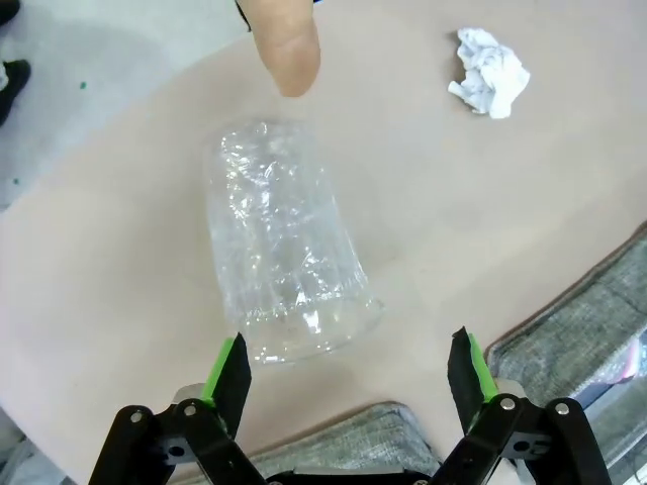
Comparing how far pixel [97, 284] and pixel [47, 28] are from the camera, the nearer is pixel [97, 284].
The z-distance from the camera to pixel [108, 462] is 70 mm.
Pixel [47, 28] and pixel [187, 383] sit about 1353 mm from each other.
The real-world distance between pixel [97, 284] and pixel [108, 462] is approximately 188 mm.
